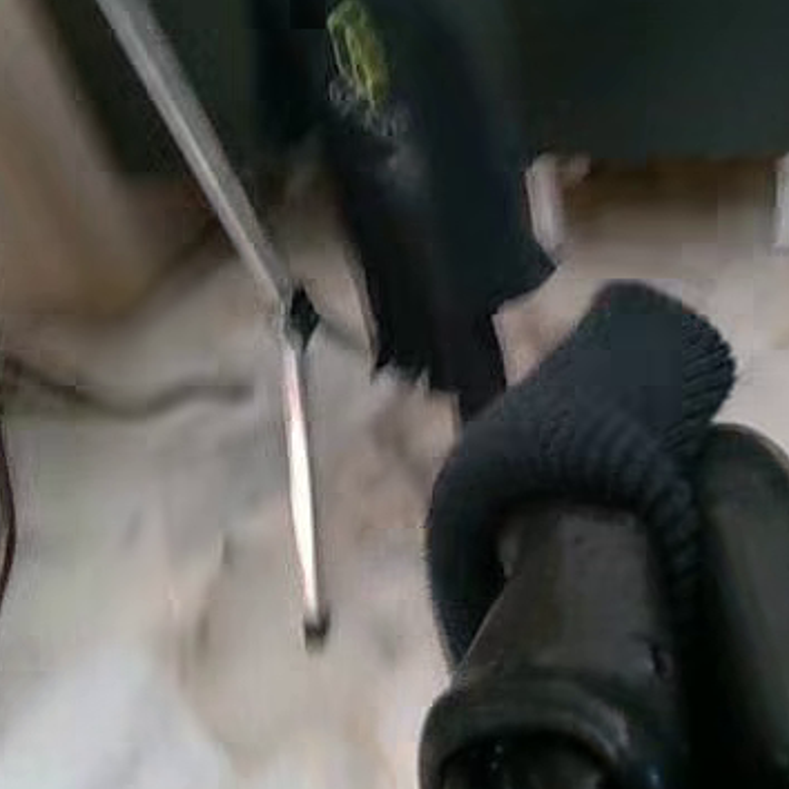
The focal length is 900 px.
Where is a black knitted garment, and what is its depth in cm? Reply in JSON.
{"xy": [605, 422], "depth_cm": 7.3}
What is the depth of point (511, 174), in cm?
66.7
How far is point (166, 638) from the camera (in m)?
1.047
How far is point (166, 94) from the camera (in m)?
0.793
